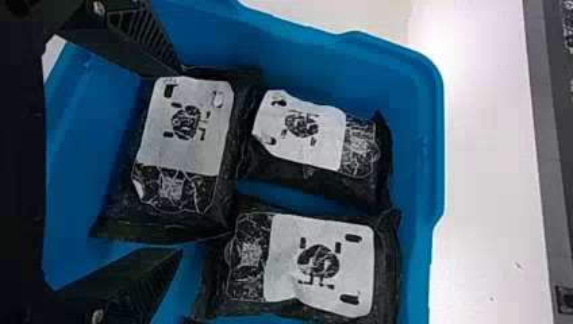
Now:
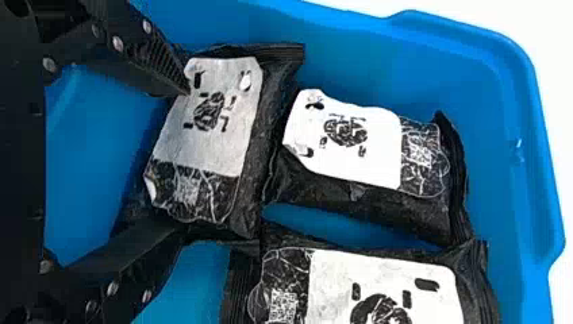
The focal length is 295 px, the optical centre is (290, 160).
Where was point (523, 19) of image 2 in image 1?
[458, 30]
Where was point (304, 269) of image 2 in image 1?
[267, 228]
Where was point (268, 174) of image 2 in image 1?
[240, 158]
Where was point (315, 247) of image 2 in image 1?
[276, 212]
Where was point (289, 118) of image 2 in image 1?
[258, 113]
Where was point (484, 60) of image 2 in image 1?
[409, 73]
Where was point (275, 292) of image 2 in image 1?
[245, 244]
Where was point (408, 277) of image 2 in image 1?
[341, 233]
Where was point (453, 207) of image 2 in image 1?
[379, 185]
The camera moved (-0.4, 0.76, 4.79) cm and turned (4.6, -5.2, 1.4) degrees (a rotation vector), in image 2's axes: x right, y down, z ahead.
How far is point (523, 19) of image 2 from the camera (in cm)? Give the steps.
In image 1: (458, 30)
Lens distortion: small
Corrected for the turn = (458, 30) rotated by (-4.6, 5.2, -1.4) degrees = (486, 46)
Disparity in x = 486 - 523 = -37 px
Pixels from centre = 486 - 290 = 196 px
Depth = (focal length * move right - pixels from centre * move ahead) / disparity = (295 * (-0.4) - 196 * 4.79) / (-37) = (-118 - 938.84) / (-37) = -1056.84 / (-37) = 28.6 cm
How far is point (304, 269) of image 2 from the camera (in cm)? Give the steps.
In image 1: (267, 228)
Lens distortion: small
Corrected for the turn = (267, 228) rotated by (-4.6, 5.2, -1.4) degrees = (296, 253)
Disparity in y = 253 - 269 = -16 px
Pixels from centre = 253 - 160 = 93 px
Depth = (focal length * move down - pixels from centre * move ahead) / disparity = (295 * 0.76 - 93 * 4.79) / (-16) = (224.2 - 445.47) / (-16) = -221.27 / (-16) = 13.8 cm
